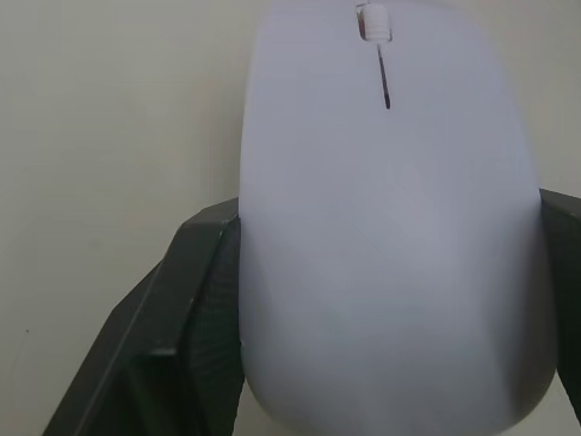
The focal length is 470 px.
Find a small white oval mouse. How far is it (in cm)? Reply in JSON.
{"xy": [397, 326], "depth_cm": 7.4}
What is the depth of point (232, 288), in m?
0.075
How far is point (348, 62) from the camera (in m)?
0.104
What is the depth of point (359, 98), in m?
0.097
